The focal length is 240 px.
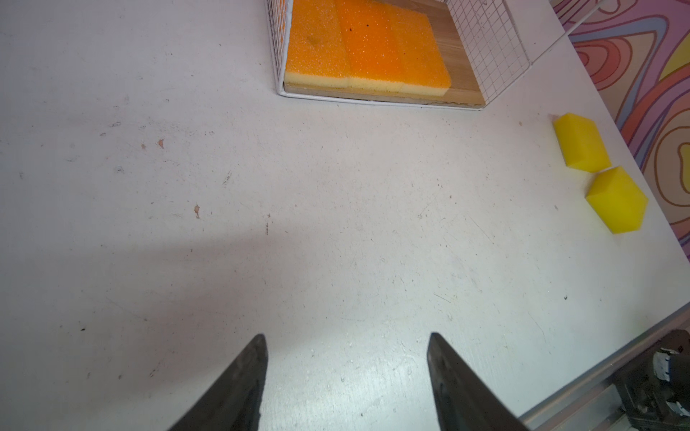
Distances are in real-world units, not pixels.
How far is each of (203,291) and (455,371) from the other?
7.13 inches

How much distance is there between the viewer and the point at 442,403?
0.267 feet

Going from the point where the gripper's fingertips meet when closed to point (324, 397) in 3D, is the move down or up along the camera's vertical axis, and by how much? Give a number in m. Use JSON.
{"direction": "down", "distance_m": 0.086}

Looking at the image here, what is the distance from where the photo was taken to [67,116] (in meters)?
0.188

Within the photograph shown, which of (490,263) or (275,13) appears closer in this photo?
(275,13)

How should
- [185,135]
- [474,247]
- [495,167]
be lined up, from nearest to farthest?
1. [185,135]
2. [474,247]
3. [495,167]

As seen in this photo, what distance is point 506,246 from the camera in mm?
302

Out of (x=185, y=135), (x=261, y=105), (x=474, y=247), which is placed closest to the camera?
(x=185, y=135)

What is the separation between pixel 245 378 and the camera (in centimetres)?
7.4

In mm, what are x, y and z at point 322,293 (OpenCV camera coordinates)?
(-22, 67, 213)

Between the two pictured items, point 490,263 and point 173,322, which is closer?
point 173,322

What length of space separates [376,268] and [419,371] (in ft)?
0.309

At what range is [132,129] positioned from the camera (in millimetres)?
201

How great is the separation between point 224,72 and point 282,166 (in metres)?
0.110

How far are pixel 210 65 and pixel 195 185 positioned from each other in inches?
4.81

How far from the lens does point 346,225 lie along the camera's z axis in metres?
0.239

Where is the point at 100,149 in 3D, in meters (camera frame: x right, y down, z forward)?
(-0.194, -0.046, 0.189)

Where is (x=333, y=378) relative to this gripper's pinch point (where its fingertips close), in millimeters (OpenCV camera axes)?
(-10, 76, 102)

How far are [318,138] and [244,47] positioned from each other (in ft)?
0.402

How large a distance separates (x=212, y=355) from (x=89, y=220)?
127 mm

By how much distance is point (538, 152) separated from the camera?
1.271 ft

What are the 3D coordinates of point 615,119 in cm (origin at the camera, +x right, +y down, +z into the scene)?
(61.8, -19.9, 55.4)

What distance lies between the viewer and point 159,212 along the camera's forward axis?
190 millimetres

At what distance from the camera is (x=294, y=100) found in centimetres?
26.3

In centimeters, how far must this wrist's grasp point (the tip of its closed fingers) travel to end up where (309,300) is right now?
12.0

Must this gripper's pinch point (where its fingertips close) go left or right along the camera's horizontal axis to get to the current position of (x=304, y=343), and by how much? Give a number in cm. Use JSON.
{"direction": "left", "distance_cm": 3.4}

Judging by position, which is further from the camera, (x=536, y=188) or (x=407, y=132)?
(x=536, y=188)
